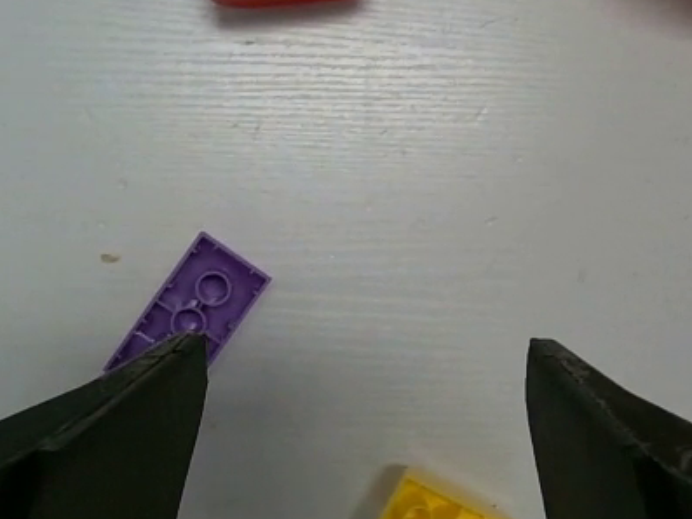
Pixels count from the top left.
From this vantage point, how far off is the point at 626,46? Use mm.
Depth: 295 mm.

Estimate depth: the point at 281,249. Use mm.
The depth is 284 mm.

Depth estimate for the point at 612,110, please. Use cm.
It's roughly 29.6 cm from the lens.

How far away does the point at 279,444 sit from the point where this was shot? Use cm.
Somewhere near 29.1 cm.

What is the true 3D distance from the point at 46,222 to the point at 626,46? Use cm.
About 25.4 cm apart.

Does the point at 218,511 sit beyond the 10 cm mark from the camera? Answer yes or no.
Yes.

